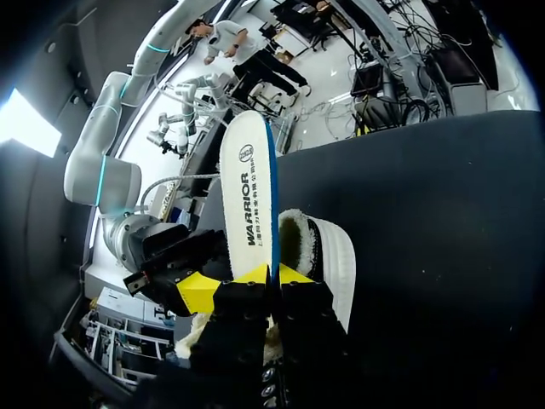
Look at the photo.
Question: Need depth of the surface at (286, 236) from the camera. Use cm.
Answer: 12.8 cm

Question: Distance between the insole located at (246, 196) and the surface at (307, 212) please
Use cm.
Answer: 10.1 cm

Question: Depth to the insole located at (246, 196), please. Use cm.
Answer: 11.7 cm

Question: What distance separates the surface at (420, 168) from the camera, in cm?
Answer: 11.0 cm

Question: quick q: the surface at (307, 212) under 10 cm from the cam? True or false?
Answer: false

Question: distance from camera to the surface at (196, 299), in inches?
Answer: 4.2 in

